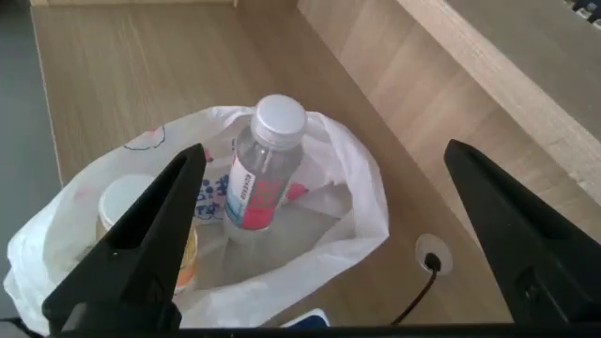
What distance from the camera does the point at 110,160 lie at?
289mm

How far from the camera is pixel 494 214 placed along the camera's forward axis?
92mm

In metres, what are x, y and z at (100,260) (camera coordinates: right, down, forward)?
(-0.047, 0.022, 0.072)

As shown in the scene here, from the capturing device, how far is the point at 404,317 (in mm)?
349

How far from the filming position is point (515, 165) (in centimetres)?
37.4

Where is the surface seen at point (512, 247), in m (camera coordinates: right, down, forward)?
(0.059, 0.022, 0.084)

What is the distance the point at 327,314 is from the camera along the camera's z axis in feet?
1.079

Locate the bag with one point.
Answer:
[362,202]

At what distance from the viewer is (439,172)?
18.20 inches

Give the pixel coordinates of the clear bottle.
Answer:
[265, 169]

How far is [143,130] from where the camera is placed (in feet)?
1.220

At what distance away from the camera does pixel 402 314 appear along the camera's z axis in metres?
0.351
